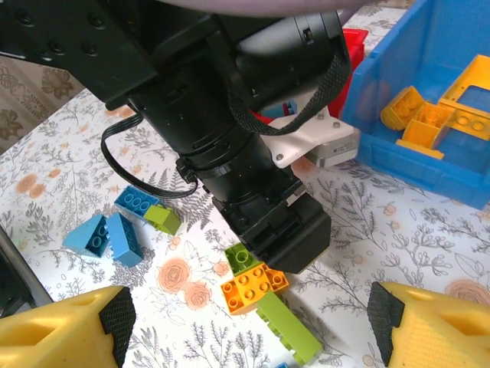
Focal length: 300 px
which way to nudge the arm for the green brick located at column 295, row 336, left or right right
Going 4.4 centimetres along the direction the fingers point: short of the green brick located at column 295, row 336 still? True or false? True
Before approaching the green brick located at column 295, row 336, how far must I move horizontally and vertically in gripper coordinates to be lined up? Right 3.9 centimetres, then down 14.8 centimetres
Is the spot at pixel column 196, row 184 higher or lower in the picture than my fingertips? Higher
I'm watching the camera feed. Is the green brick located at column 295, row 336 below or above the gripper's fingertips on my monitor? Below
